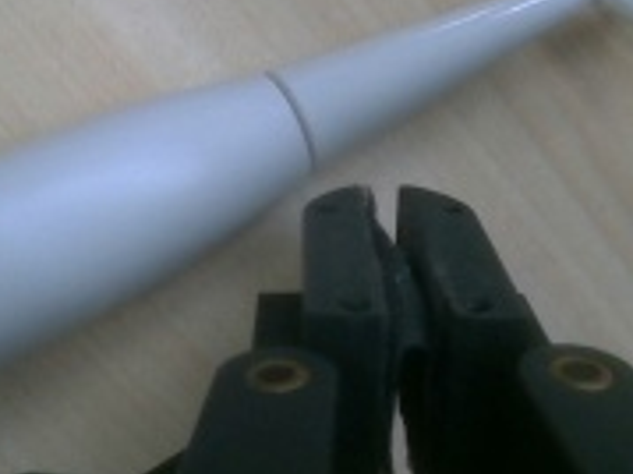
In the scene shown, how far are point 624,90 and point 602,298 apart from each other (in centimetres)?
4.0

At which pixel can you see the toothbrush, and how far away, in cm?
[97,214], 10.7 cm

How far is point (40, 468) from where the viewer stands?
0.369ft

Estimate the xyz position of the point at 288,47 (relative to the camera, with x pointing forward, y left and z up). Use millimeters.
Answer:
(129, 5, 32)

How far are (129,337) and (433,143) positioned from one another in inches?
2.36

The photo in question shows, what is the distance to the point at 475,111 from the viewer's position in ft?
0.444

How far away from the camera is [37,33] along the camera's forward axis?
11.9 centimetres

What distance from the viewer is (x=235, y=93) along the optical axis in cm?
11.9

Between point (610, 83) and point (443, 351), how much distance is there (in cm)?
8.8

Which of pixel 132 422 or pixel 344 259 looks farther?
pixel 132 422

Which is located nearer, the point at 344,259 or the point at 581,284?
the point at 344,259

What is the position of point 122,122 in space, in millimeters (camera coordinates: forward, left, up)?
(113, 29, 17)

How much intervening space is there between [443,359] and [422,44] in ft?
0.223

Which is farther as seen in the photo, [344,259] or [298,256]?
[298,256]

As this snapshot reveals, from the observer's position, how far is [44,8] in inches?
4.73

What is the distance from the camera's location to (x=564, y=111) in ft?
0.457

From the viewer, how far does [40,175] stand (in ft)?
0.351

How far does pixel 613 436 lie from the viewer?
0.203 ft
